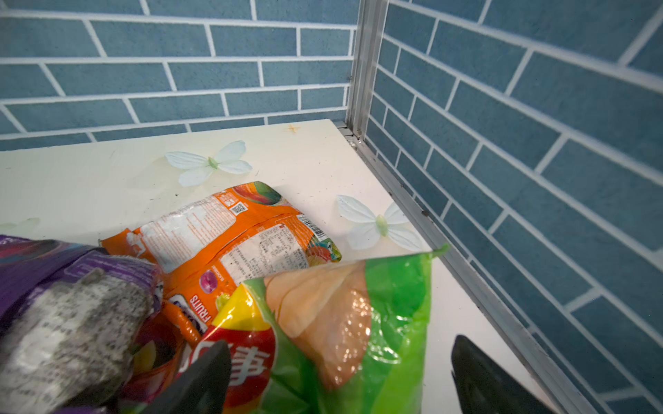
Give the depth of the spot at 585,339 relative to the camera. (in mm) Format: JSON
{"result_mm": 208}

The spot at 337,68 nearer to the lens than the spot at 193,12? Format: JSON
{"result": false}

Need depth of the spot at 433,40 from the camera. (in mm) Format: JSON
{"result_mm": 287}

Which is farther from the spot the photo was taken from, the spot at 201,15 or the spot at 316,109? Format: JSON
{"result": "spot at 316,109"}

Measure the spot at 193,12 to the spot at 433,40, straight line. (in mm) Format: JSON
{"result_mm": 305}

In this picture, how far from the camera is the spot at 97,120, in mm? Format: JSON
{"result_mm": 331}

